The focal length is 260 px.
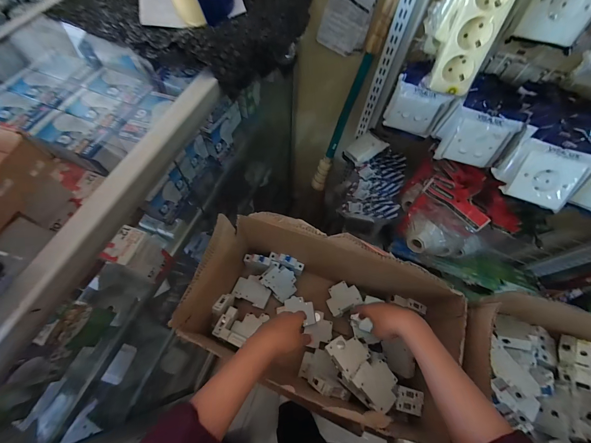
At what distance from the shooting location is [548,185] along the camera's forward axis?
473mm

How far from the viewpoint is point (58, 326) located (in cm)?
37.0

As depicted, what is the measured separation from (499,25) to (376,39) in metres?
0.341

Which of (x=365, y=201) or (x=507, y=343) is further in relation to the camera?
(x=365, y=201)

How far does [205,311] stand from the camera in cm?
51.8

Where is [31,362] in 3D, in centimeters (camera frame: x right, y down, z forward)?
(-36.8, 19.7, 36.7)

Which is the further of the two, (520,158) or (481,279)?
(481,279)

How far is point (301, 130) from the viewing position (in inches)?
40.08

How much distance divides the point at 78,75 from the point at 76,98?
0.200 feet

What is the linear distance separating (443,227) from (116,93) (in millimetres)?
782

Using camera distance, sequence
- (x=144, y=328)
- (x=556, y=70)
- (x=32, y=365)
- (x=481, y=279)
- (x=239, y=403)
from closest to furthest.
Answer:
(x=239, y=403) → (x=32, y=365) → (x=556, y=70) → (x=144, y=328) → (x=481, y=279)

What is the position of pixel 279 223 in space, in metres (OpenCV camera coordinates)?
(-0.030, 0.004, 0.490)

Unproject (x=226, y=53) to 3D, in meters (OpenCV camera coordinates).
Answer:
(-0.111, -0.270, 0.422)

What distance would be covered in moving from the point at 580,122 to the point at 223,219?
69.6 cm

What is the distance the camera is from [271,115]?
849 millimetres

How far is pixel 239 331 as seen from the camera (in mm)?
560

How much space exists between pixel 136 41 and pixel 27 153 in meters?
0.268

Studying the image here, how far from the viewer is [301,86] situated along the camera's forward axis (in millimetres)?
896

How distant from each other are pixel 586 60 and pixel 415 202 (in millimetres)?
417

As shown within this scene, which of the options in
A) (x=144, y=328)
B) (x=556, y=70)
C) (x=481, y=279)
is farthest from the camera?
(x=481, y=279)

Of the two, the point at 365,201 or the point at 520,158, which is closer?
the point at 520,158

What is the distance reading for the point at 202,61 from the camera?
1.334 ft

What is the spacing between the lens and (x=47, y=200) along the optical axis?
1.235 feet
